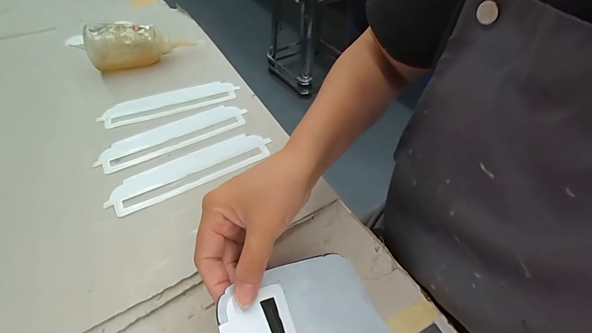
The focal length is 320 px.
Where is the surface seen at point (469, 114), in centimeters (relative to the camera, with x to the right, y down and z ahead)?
(12.5, -3.7, 22.6)

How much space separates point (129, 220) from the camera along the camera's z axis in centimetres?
32.5

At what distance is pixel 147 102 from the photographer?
0.441 m

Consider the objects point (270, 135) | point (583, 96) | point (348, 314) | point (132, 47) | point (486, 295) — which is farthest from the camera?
point (132, 47)

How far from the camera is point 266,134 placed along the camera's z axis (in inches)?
15.88

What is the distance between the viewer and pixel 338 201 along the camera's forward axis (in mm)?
337

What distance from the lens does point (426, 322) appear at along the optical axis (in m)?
0.261

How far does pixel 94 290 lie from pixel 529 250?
1.110 ft

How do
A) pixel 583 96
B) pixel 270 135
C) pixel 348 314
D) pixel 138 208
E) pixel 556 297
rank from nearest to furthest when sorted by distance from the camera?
pixel 583 96 < pixel 556 297 < pixel 348 314 < pixel 138 208 < pixel 270 135

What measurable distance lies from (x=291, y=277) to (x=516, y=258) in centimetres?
15.3

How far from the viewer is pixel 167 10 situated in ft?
2.051

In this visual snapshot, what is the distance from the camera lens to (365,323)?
0.832 feet

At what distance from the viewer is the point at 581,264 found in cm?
16.9

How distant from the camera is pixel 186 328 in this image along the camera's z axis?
262 mm

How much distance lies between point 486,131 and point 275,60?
4.946ft

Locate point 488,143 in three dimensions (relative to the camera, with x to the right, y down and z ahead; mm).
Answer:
(129, -16, 212)

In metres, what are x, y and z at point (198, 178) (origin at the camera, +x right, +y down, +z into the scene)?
(-0.112, 0.014, 0.359)

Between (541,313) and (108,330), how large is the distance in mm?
310

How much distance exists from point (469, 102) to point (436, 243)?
0.407 feet

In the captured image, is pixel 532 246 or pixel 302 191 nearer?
pixel 532 246

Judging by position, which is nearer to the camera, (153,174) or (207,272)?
(207,272)

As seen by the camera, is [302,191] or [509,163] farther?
[302,191]

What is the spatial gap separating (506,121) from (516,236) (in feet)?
0.238
